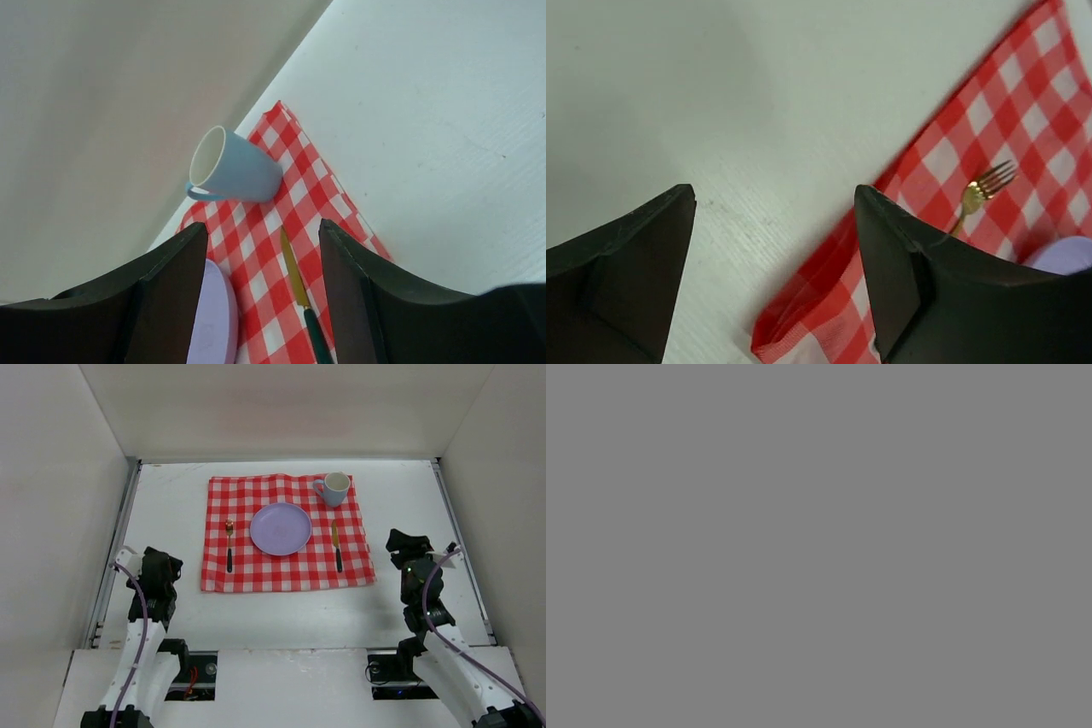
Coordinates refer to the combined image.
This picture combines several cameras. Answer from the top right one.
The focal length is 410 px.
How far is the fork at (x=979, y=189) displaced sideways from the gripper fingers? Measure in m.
right by 0.164 meters
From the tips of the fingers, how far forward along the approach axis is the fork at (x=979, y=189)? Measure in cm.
10.8 centimeters
